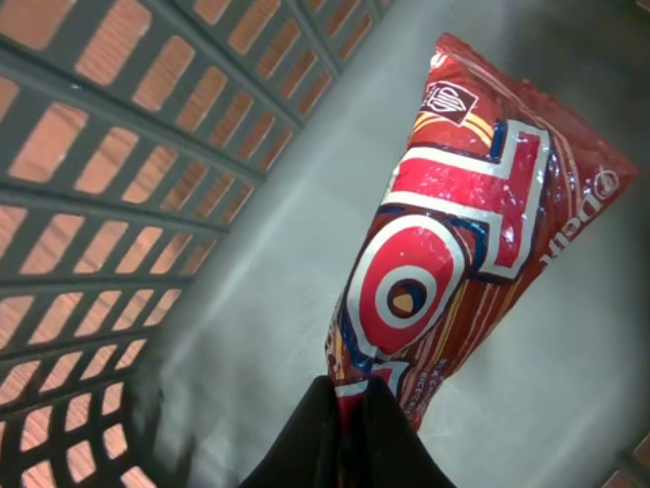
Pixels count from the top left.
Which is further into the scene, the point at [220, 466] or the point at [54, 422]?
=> The point at [220, 466]
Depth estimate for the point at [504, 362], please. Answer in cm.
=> Roughly 22.9 cm
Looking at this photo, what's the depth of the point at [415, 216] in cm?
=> Roughly 8.2 cm
